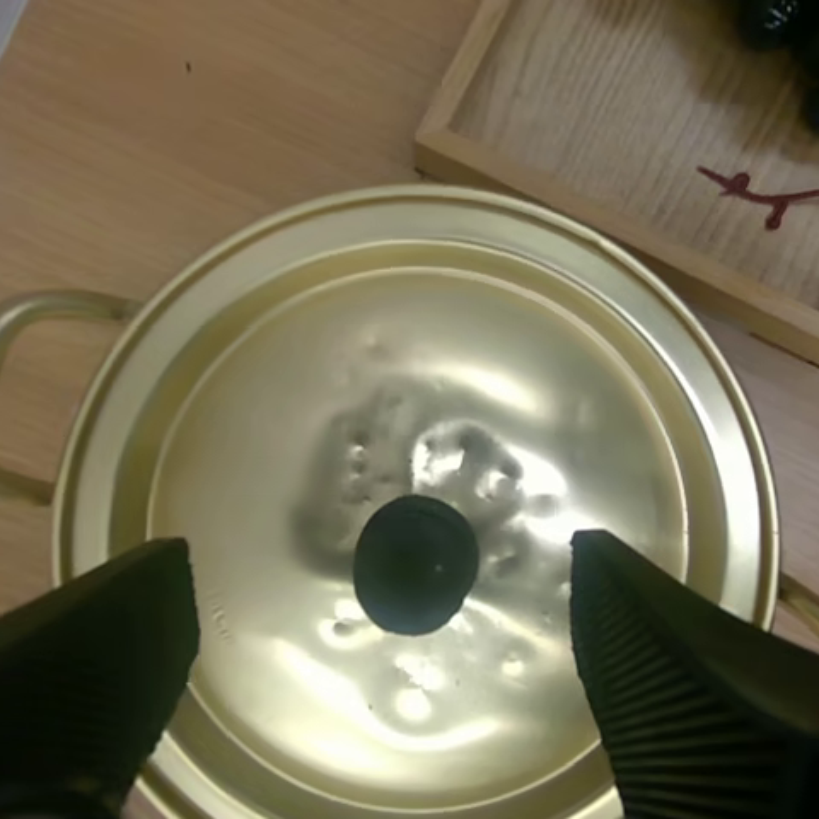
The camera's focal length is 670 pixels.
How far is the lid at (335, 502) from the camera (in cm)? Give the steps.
Actual size ≈ 16.9 cm
Edge pixels: (58, 502), (773, 502)
Size in pixels = 773 − 58 = 715 px
Depth = focal length × actual size / size in pixels = 670 × 16.9 / 715 = 15.8 cm
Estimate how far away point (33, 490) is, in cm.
15.7
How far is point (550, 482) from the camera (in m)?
0.16
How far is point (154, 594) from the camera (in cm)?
10.2
